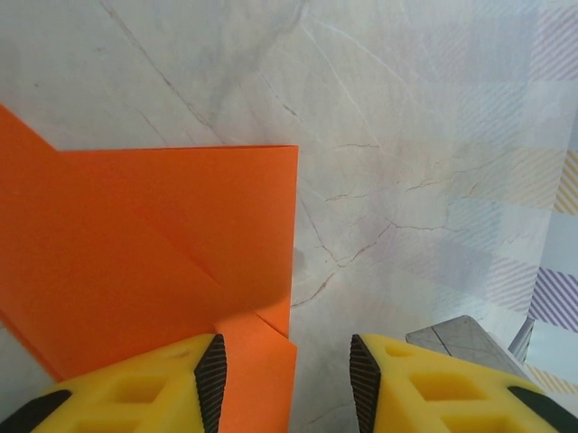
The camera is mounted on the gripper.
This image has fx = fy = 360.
Note to self: check how much farther the spot at 489,327 is from the camera than the spot at 207,416. Use cm. Return JSON.
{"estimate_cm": 26.1}
In this picture, how far from the camera is the spot at 227,311? Use cm. Return JSON.
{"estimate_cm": 9.3}
Range to the spot at 480,218? Use cm. Return JSON.
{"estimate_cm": 23.6}
How far from the camera would you say the spot at 297,146 is? Use cm. Return JSON.
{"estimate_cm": 9.9}
What is the depth value of the spot at 41,352? Use cm. Return JSON.
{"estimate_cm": 6.5}
Determine whether the spot at 175,52 is positioned at a distance of less than 20 cm from the camera. Return JSON.
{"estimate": true}
